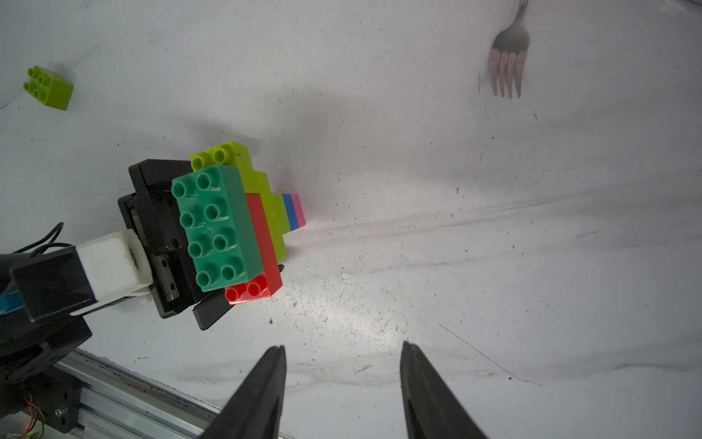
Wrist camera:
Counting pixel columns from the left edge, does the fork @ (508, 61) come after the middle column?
Yes
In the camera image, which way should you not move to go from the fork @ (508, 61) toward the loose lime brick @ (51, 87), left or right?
Right
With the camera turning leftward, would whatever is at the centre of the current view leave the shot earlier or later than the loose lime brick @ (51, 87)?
Earlier
